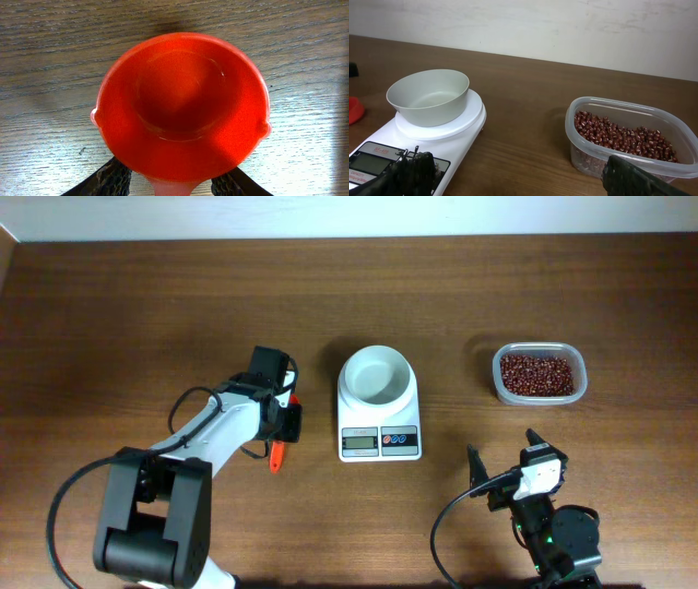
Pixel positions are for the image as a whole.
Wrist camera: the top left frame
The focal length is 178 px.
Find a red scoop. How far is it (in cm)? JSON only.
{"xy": [180, 103], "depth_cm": 8.7}
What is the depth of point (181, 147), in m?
0.084
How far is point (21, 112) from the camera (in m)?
0.090
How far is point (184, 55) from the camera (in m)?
0.078
